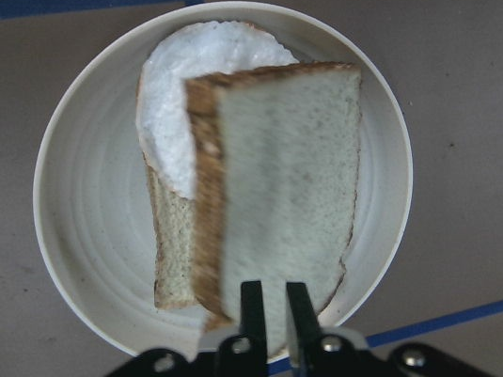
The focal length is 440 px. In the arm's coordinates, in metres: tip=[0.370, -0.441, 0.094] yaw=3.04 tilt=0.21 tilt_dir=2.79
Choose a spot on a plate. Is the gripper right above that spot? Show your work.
Plate: pixel (93, 217)
Spot straight below the gripper: (250, 264)
Gap right in the image ≈ -0.073 m
Gap up in the image ≈ 0.014 m
Image right, in the arm's axes = (cos(yaw), sin(yaw)) = (cos(3.04), sin(3.04)) = (-0.995, 0.101)
Image up, in the arm's axes = (-sin(yaw), cos(yaw)) = (-0.101, -0.995)
Move = gap right · image right + gap up · image up = -0.073 · (-0.995, 0.101) + 0.014 · (-0.101, -0.995) = (0.071, -0.021) m
Target = tip + move = (0.370, -0.441) + (0.071, -0.021) = (0.441, -0.462) m
Distance to move = √(0.071² + (-0.021)²) = 0.074 m
Lined up (within 0.02 m)? 0.074 ≥ 0.02, so no
